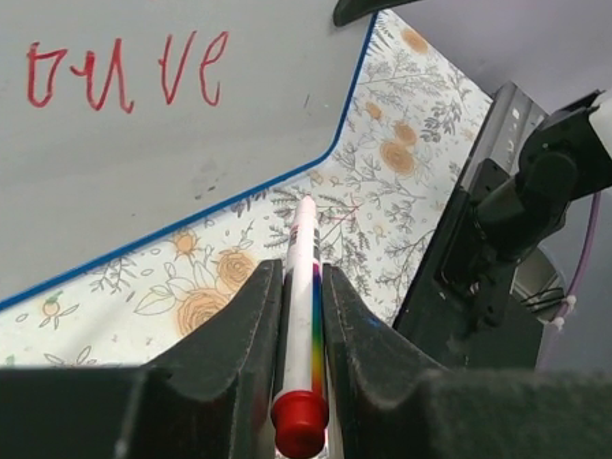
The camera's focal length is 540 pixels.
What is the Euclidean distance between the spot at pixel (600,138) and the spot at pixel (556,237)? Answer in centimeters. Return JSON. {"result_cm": 21.0}
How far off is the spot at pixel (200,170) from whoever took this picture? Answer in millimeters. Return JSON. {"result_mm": 324}
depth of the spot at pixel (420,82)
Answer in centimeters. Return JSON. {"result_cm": 59.8}
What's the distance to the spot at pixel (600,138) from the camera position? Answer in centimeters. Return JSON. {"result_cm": 38.7}
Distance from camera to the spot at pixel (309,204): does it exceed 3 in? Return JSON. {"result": true}
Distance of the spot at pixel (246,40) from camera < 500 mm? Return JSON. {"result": true}
